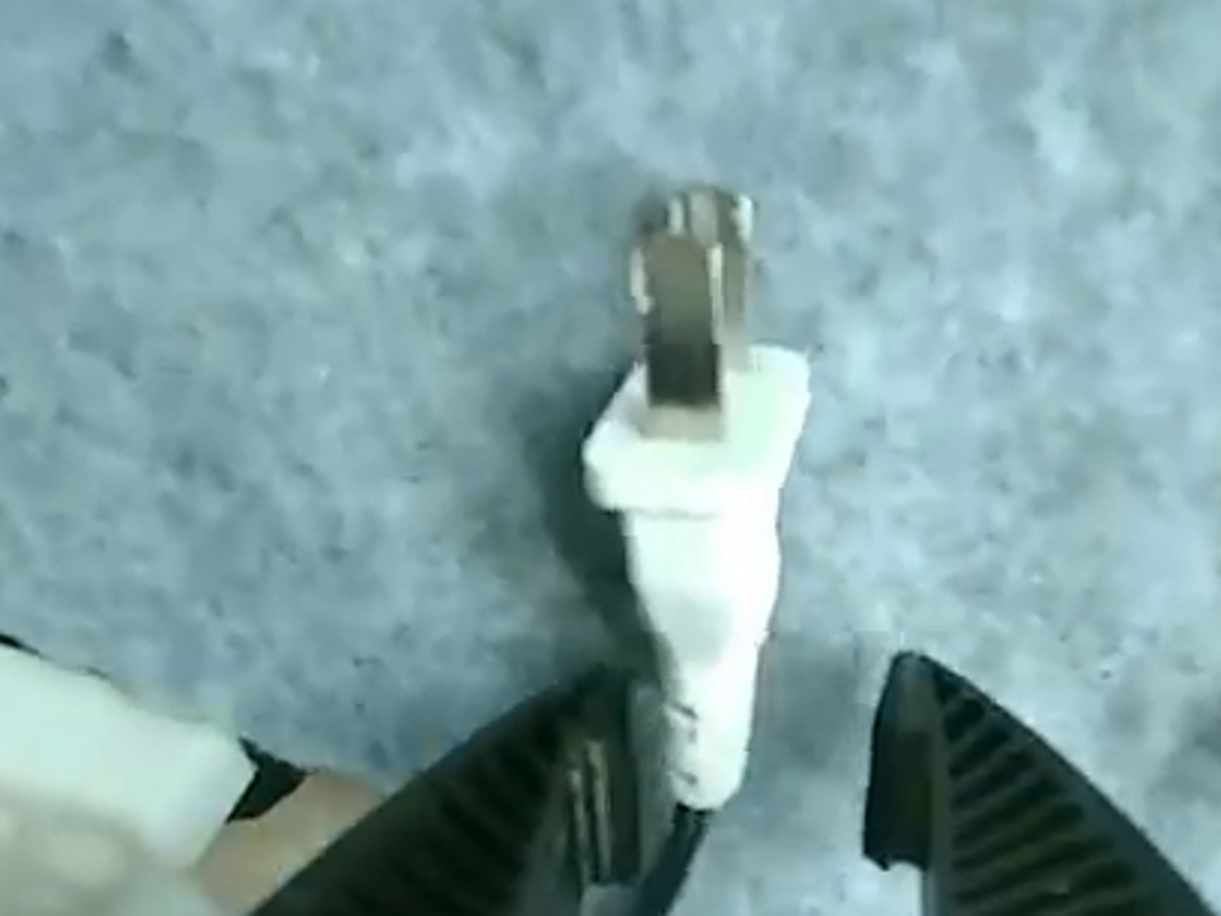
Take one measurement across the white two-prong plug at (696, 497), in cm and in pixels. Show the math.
True size ≈ 1.5 cm
Edges: (588, 479), (777, 511)
Size in the image = sqrt((777 - 588)^2 + (511 - 479)^2) = 192 px
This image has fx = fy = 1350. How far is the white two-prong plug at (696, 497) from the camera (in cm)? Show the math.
Depth = focal length * true size / size in the image = 1350 * 1.5 / 192 = 10.5 cm
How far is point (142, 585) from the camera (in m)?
0.130
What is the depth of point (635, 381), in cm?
11.0
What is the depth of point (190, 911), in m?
0.126
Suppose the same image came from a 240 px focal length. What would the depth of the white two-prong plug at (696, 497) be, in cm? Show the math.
Depth = focal length * true size / size in the image = 240 * 1.5 / 192 = 1.9 cm
